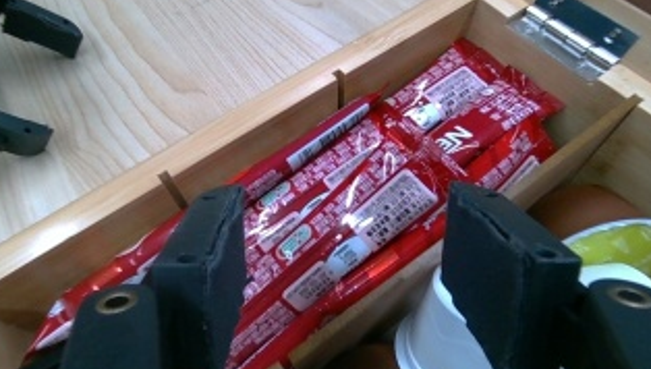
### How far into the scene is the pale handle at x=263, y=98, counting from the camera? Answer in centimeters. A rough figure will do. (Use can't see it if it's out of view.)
can't see it

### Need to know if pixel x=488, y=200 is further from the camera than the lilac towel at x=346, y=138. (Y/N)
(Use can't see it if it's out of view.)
can't see it

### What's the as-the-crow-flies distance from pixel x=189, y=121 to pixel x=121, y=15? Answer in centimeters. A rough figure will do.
approx. 11 cm

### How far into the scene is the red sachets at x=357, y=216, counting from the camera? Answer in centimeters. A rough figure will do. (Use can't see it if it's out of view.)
approx. 14 cm

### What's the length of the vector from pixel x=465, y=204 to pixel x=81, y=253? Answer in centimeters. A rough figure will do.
approx. 12 cm

